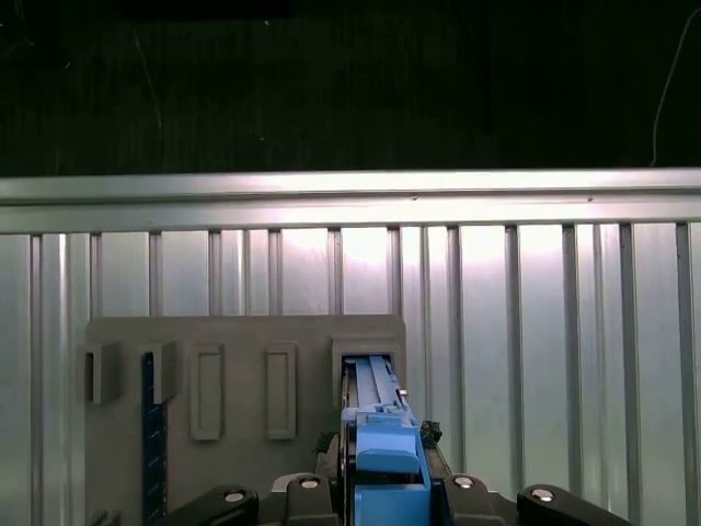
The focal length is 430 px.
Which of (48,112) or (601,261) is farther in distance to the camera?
(48,112)

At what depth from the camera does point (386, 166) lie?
1.063m

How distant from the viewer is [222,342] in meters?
0.277

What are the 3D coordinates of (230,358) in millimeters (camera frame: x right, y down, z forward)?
(-77, 58, 276)

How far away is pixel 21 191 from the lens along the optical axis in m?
0.283

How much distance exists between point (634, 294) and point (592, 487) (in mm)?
134

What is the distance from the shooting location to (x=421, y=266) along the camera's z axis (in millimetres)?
291

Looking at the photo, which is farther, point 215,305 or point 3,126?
point 3,126

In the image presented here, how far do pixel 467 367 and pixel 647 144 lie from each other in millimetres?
1122

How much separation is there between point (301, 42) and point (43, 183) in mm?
955

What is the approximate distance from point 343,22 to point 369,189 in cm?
98.4

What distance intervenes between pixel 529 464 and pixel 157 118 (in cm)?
110.5

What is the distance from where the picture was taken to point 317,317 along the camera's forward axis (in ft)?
0.918

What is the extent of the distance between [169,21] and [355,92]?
0.500m

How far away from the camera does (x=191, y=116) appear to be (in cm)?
107.0

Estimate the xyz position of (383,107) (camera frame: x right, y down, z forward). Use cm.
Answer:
(8.3, -39.9, 107.9)

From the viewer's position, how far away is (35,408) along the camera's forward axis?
0.923 ft

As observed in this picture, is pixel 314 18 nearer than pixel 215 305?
No

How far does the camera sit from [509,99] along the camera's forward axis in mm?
1085

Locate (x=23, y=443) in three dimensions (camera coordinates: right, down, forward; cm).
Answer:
(-21.4, 11.5, 28.1)

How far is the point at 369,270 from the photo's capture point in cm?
28.9
